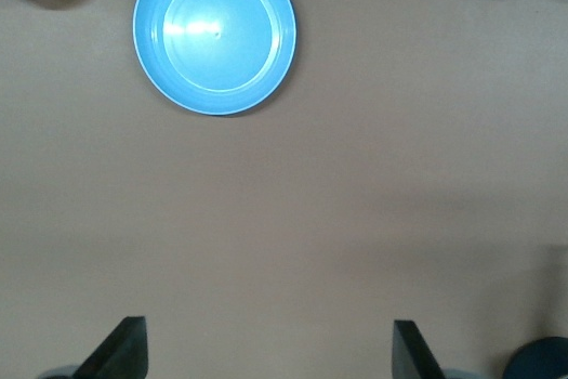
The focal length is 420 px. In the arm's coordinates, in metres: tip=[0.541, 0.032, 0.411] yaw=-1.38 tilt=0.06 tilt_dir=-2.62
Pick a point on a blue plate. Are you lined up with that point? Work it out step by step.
Blue plate: at (215, 30)
Spot straight below the gripper: (284, 169)
Error right in the image ≈ -0.083 m
Error up in the image ≈ 0.181 m
Image right, in the arm's axes = (cos(yaw), sin(yaw)) = (cos(-1.38), sin(-1.38)) = (0.190, -0.982)
Image up, in the arm's axes = (-sin(yaw), cos(yaw)) = (0.982, 0.190)
Move = error right × image right + error up × image up = -0.083 × (0.190, -0.982) + 0.181 × (0.982, 0.190) = (0.162, 0.116) m
Target = tip + move = (0.541, 0.032) + (0.162, 0.116) = (0.703, 0.148) m
Distance to move = √(0.162² + 0.116²) = 0.199 m
Lined up (within 0.02 m)? 0.199 ≥ 0.02, so no
